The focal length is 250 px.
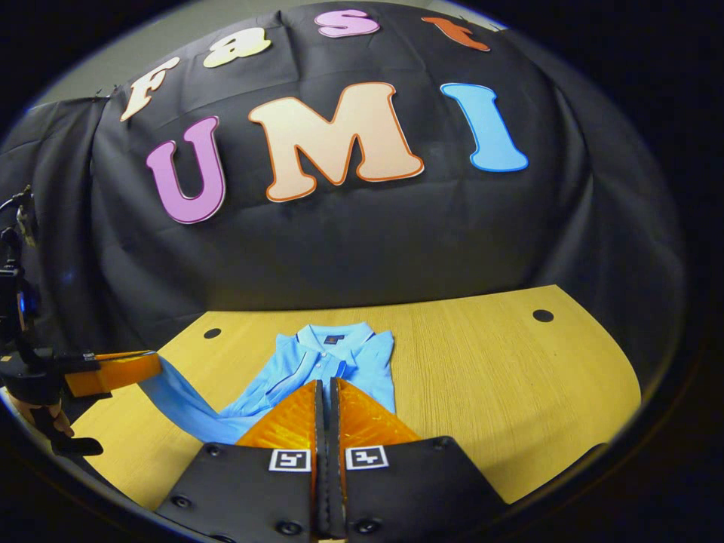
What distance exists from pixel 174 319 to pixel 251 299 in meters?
0.327

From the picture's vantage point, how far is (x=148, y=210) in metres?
0.450

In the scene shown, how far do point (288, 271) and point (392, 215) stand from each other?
0.304m

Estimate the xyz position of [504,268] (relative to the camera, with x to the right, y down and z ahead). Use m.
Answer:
(0.382, -0.010, 0.561)

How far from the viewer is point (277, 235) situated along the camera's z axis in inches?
21.90

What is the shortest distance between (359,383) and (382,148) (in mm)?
530

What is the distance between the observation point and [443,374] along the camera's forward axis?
0.354 m

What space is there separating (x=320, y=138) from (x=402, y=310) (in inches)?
19.51

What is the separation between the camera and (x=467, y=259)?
558mm

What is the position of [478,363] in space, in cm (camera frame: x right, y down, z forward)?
(21.0, 17.6, 36.0)

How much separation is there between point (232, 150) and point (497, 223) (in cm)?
66.5

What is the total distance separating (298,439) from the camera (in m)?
0.072

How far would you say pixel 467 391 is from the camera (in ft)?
0.999

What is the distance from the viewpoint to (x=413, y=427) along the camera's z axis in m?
0.262

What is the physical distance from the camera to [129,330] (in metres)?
0.560

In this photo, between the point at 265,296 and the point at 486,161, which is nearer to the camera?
the point at 486,161

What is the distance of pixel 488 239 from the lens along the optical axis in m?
0.533

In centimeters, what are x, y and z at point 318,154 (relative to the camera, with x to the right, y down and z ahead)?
(-8.6, -29.4, 46.9)

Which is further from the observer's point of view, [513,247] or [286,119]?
[513,247]

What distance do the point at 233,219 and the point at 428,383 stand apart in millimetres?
594
